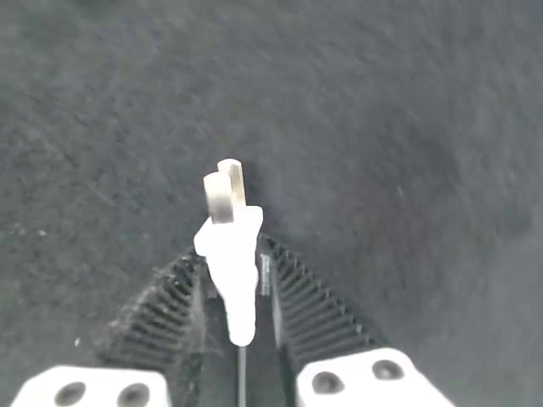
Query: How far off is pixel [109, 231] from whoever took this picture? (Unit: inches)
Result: 4.3 inches
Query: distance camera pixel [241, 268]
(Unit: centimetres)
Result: 11.0 centimetres
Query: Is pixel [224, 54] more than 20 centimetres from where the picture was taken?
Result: no
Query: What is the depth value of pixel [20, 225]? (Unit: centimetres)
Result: 10.3 centimetres
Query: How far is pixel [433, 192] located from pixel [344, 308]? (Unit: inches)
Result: 2.6 inches
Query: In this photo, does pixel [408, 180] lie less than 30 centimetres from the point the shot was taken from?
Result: yes
